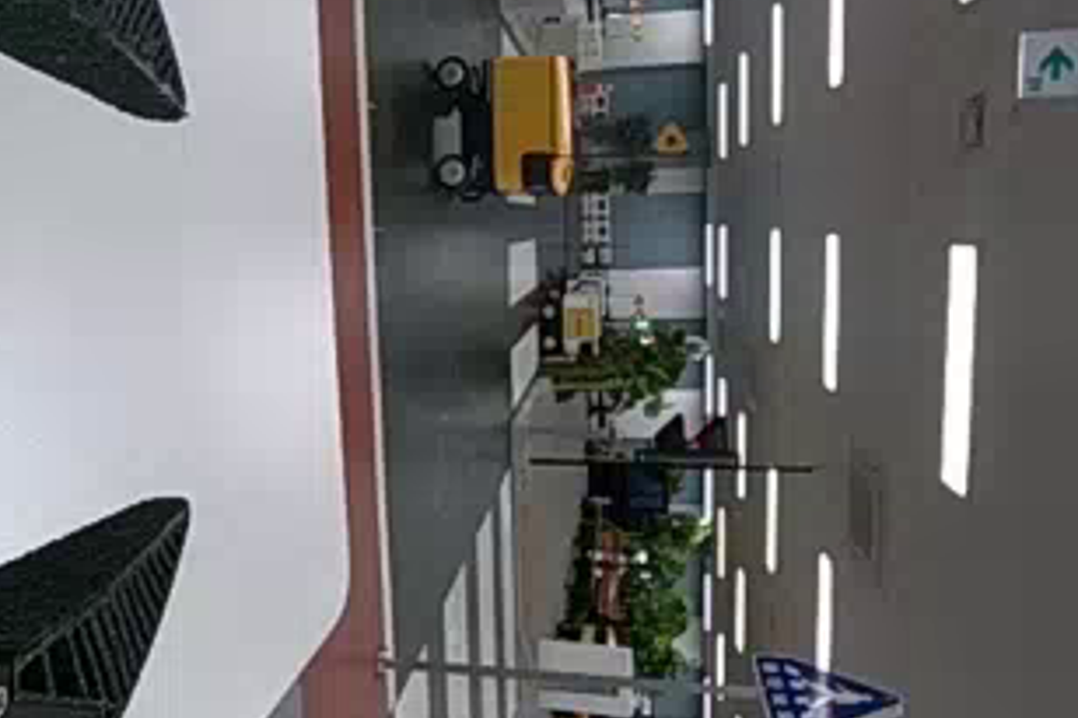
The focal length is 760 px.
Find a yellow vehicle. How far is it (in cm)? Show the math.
Location: (505, 117)
Opposite edges: (504, 57), (504, 194)
Apparent size = 194 - 57 = 137 px
Physical size ~ 73.4 cm
Depth = focal length * physical size / apparent size = 760 * 73.4 / 137 = 407.2 cm
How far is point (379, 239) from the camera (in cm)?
332.3
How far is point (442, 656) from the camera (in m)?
4.218
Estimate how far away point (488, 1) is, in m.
5.949
